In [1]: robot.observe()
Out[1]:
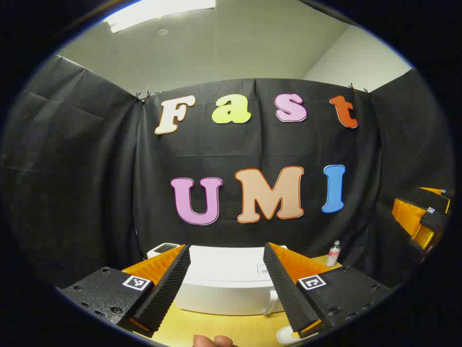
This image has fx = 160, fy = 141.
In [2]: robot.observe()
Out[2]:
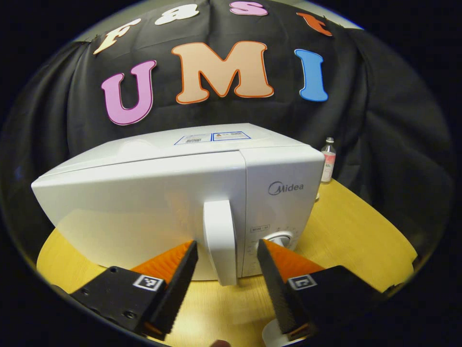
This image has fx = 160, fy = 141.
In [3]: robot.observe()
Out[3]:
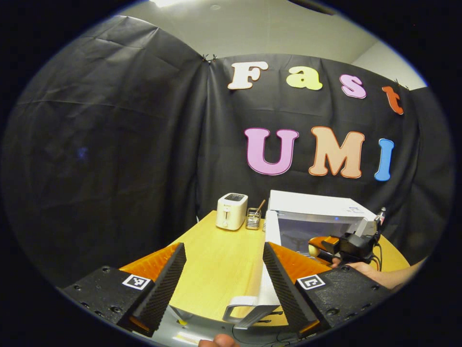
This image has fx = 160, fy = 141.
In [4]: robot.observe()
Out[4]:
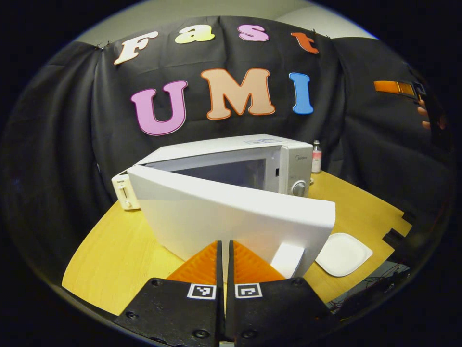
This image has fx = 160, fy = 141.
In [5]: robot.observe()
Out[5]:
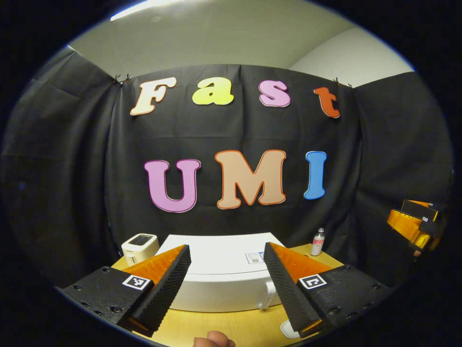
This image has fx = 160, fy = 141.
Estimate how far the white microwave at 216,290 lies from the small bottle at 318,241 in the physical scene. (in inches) Roughly 23.6 inches.
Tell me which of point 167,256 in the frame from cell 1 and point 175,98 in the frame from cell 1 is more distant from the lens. Point 175,98 in the frame from cell 1.
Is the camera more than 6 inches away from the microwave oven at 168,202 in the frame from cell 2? No.
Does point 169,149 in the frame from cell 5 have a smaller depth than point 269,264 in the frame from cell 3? No.
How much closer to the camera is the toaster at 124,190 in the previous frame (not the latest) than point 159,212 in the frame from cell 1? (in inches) 12.5 inches.
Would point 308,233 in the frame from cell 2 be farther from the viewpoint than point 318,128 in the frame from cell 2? No.
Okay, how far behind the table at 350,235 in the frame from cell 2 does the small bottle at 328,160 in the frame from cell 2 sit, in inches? Roughly 8.3 inches.
